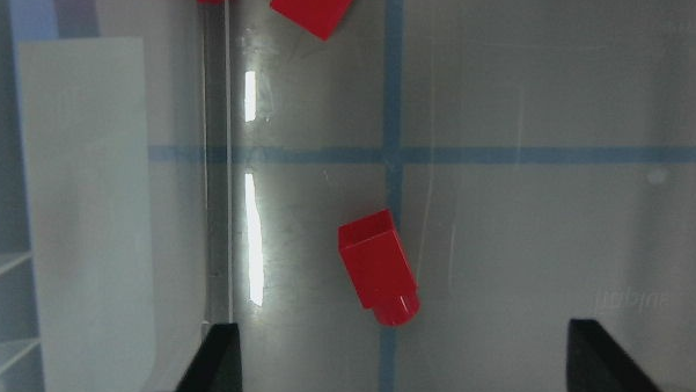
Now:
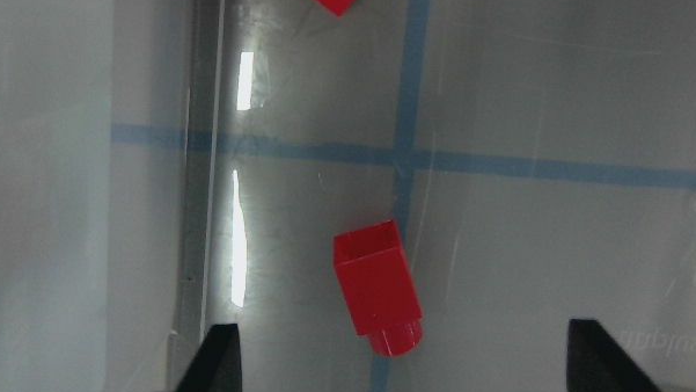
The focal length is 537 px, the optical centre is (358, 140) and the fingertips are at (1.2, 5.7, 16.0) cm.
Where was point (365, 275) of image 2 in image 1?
[365, 256]
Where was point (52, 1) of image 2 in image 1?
[101, 52]
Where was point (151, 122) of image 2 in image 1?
[176, 142]
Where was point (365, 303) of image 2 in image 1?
[367, 280]
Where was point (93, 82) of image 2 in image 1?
[133, 112]
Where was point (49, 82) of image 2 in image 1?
[103, 115]
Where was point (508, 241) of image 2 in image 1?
[492, 220]
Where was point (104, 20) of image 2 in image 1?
[137, 62]
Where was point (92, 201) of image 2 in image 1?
[137, 207]
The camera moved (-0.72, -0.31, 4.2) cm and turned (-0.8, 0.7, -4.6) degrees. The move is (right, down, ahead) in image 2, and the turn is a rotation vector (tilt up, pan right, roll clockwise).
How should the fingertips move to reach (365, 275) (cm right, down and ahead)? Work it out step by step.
In image 1: (365, 256)
Lens distortion: small
Corrected for the turn = (365, 256) rotated by (0.8, -0.7, 4.6) degrees = (349, 248)
Shift in y = 248 - 275 = -27 px
Pixels from centre = 248 - 140 = 108 px
Depth = (focal length × move down - pixels from centre × move ahead) / shift = (537 × (-0.31) - 108 × 4.2) / (-27) = (-166.47 - 453.6) / (-27) = -620.07 / (-27) = 23.0 cm
Right of the camera = (x - centre x) × depth / focal length = (365 - 358) × 23.0 / 537 = 0.3 cm
Down from the camera = (y - centre y) × depth / focal length = (275 - 140) × 23.0 / 537 = 5.8 cm
Offset = (right, down, depth) - fingertips = (0.3, 5.8, 23.0) - (1.2, 5.7, 16.0) = (-0.9, 0.1, 7.0) cm
Between the fingers? no
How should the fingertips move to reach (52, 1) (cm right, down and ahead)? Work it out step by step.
In image 1: (101, 52)
Lens distortion: small
Corrected for the turn = (101, 52) rotated by (0.8, -0.7, 4.6) degrees = (100, 23)
Shift in x = 100 - 52 = 48 px
Pixels from centre = 100 - 358 = -258 px
Depth = (focal length × move right - pixels from centre × move ahead) / shift = (537 × (-0.72) - (-258) × 4.2) / 48 = (-386.64 - (-1083.6)) / 48 = 696.96 / 48 = 14.5 cm
Right of the camera = (x - centre x) × depth / focal length = (52 - 358) × 14.5 / 537 = -8.3 cm
Down from the camera = (y - centre y) × depth / focal length = (1 - 140) × 14.5 / 537 = -3.8 cm
Offset = (right, down, depth) - fingertips = (-8.3, -3.8, 14.5) - (1.2, 5.7, 16.0) = (-9.5, -9.5, -1.5) cm
Between the fingers? no
